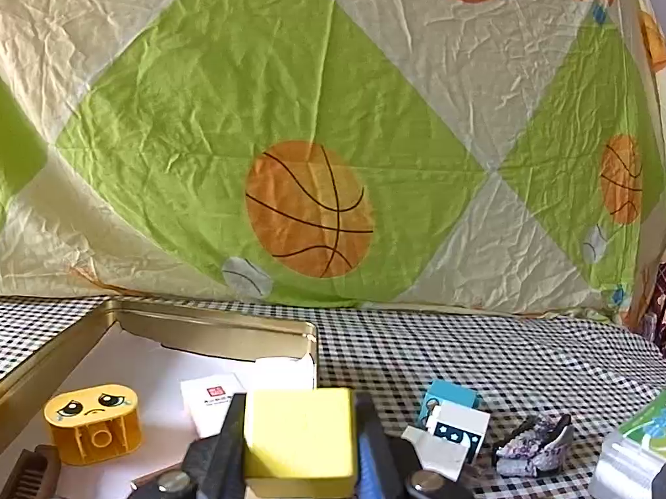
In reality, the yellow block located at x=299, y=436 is twenty-seven millimetres wide.
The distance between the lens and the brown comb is one hundred seventy-two millimetres.
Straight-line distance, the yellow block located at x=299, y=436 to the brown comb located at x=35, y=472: one hundred seventy-four millimetres.
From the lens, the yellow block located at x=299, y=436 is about ninety-six millimetres away.
